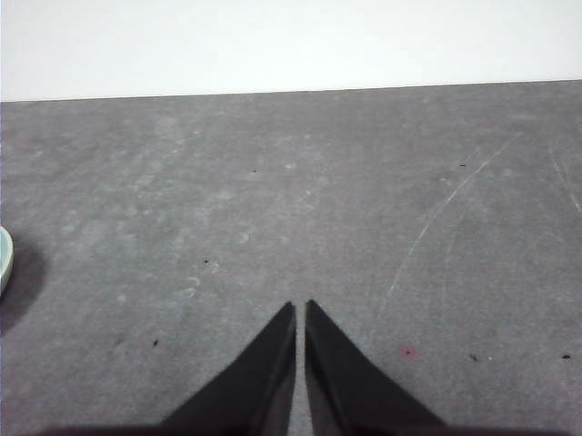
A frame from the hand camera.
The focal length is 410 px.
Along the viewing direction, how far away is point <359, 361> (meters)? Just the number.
0.086
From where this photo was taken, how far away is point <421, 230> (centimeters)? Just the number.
35.1
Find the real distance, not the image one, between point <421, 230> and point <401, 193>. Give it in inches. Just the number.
2.4
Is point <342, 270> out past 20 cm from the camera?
Yes
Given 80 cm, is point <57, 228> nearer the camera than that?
Yes
